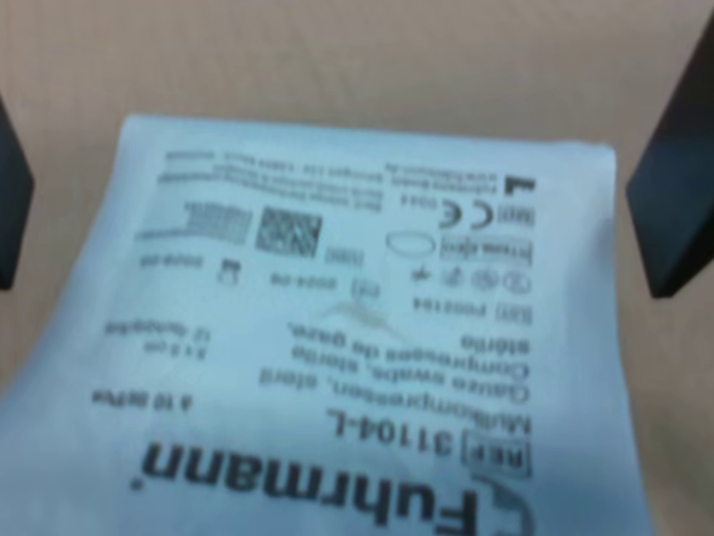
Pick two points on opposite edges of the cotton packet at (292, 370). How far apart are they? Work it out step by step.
Actual size ≈ 7.2 cm
Edge pixels: (23, 370), (621, 370)
Apparent size = 621 - 23 = 598 px
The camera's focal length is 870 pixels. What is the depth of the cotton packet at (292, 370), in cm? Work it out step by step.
Distance = focal length · actual size / apparent size = 870 · 7.2 / 598 = 10.5 cm
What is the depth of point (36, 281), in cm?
14.7
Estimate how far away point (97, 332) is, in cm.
10.8
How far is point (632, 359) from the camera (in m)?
0.144
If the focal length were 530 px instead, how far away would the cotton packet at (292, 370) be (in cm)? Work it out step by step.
Distance = focal length · actual size / apparent size = 530 · 7.2 / 598 = 6.4 cm
